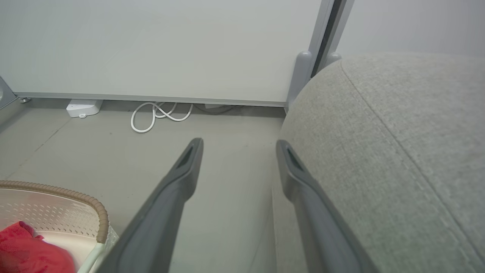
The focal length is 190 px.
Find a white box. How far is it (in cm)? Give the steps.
Position in the image: (83, 107)
Edges: (66, 108), (99, 108)
Span in the image = 99 - 66 = 33 px
Real span ≈ 10.5 cm
Distance from the camera = focal length · real span / span in the image = 190 · 10.5 / 33 = 60.5 cm
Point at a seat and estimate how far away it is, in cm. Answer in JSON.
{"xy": [398, 132], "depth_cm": 11.9}
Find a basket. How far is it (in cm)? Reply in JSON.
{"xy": [94, 206], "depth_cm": 25.5}
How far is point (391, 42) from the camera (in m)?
0.470
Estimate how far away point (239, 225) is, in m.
0.400
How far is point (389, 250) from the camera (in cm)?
9.0
